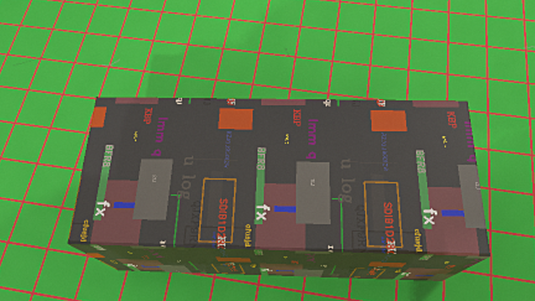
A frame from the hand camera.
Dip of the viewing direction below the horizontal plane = 68°
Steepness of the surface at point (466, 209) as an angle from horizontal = 0°
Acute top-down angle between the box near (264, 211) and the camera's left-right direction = 2°
